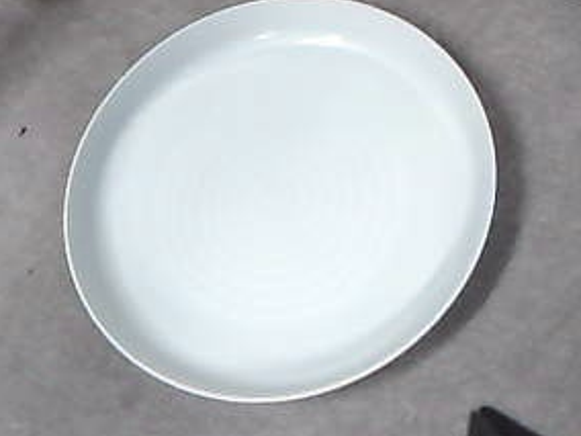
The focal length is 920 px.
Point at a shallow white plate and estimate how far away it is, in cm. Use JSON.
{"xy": [281, 195], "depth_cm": 39.9}
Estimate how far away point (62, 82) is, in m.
0.467
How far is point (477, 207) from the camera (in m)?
0.362
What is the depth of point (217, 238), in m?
0.401
